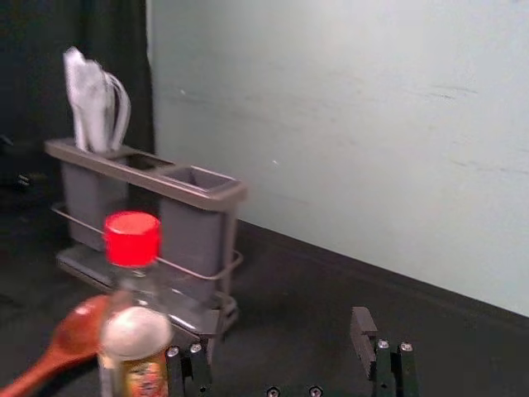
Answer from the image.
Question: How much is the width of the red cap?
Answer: 30 millimetres.

